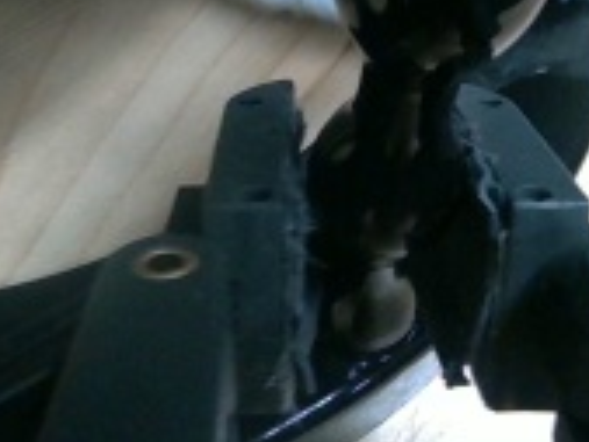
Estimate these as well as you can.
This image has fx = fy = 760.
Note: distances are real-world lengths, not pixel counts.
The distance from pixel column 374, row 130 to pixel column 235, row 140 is 1.8 centimetres.
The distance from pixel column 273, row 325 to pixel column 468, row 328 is 2.2 centimetres.
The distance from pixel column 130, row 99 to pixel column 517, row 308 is 9.5 centimetres.
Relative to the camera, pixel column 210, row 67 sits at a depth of 15.5 centimetres.
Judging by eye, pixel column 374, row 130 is 8.5 centimetres from the camera.
